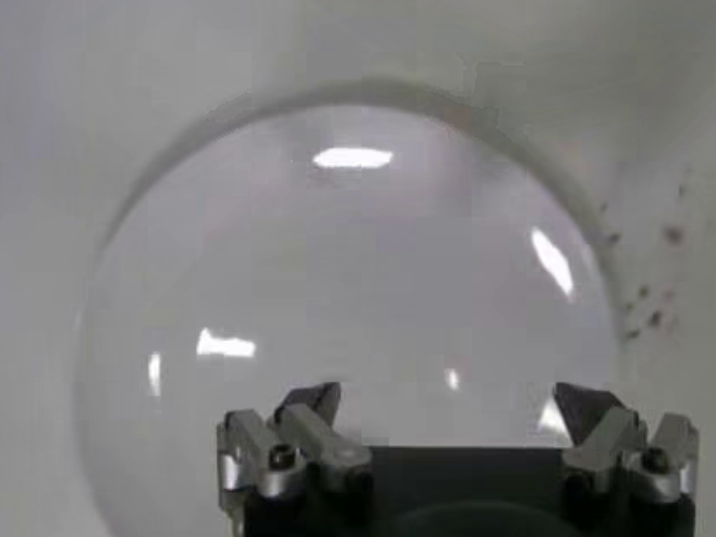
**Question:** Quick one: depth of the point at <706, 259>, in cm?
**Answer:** 35.0 cm

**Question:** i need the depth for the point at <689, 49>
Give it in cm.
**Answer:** 34.2 cm

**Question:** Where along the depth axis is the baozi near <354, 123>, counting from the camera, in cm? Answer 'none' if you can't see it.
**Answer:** none

